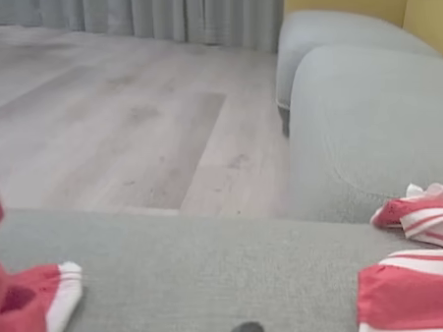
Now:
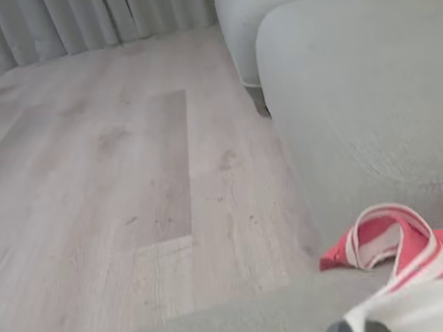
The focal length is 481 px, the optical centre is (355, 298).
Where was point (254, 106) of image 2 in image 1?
[281, 126]
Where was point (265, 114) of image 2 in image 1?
[286, 134]
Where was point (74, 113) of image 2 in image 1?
[118, 83]
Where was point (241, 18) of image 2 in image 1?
[293, 47]
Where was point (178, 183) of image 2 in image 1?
[186, 166]
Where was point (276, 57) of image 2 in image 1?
[305, 81]
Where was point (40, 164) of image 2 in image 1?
[69, 114]
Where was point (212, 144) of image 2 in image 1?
[230, 145]
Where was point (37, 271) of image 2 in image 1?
[25, 197]
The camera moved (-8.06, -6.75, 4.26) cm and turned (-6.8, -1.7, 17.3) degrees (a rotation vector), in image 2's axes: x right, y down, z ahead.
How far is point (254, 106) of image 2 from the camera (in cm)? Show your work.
Match in image 1: (281, 126)
Lens distortion: small
Without the rotation = (281, 126) rotated by (6.8, 1.7, -17.3) degrees = (234, 90)
Disparity in x = 234 - 254 = -20 px
Pixels from centre = 234 - 355 = -121 px
Depth = (focal length * move right - pixels from centre * move ahead) / disparity = (481 * (-8.06) - (-121) * 4.26) / (-20) = (-3876.86 - (-515.46)) / (-20) = -3361.4 / (-20) = 168.1 cm
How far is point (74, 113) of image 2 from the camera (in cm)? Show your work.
Match in image 1: (118, 83)
Lens distortion: too large to triangulate
Depth by eye ~ 190.7 cm
